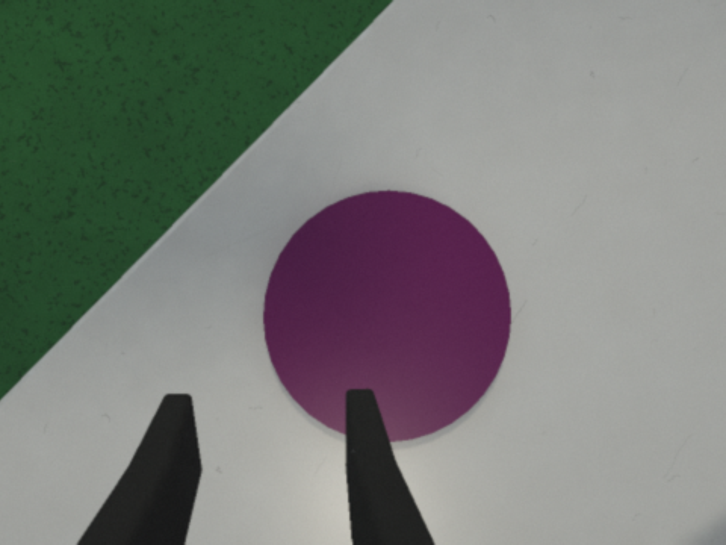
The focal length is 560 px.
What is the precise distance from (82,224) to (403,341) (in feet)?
2.836

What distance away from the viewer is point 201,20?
94.7cm

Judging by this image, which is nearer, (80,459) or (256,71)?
(80,459)

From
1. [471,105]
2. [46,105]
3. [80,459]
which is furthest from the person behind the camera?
[46,105]

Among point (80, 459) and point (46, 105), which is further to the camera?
point (46, 105)

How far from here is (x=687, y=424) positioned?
234 millimetres

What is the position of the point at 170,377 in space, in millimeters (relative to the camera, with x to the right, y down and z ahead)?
(-72, 39, 203)

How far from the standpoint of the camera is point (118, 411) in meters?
0.200

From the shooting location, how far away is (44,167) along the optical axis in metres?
0.906

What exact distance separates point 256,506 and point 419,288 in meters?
0.103

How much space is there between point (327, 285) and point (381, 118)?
6.7cm

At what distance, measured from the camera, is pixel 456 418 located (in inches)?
8.48

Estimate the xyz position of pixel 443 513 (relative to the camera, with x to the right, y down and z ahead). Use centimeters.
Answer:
(3.1, 9.4, 21.9)

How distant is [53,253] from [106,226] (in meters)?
0.099

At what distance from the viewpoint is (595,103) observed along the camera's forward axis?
229mm

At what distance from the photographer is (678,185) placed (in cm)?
23.4

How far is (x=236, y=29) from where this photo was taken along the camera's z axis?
3.137 ft
